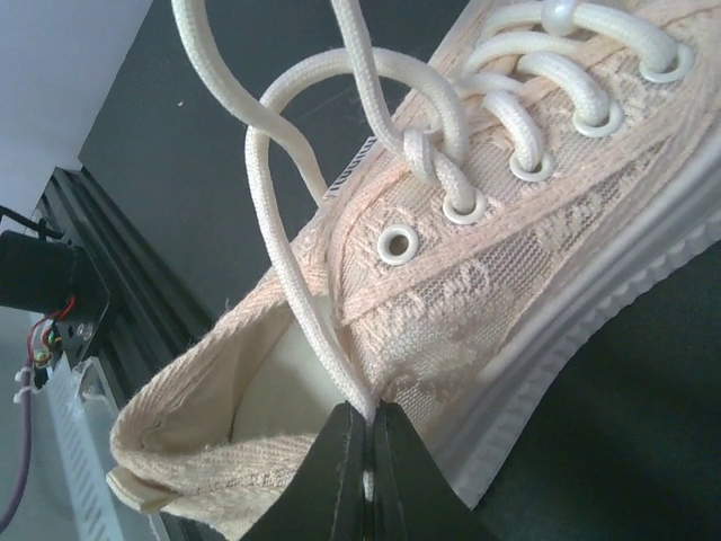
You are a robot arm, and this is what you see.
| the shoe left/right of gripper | right |
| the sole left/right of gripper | right |
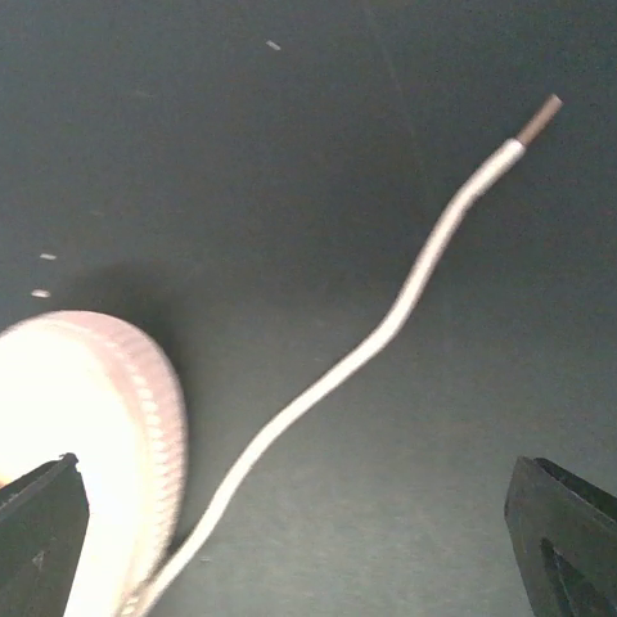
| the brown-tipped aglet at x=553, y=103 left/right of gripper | right |
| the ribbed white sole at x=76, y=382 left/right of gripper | left |
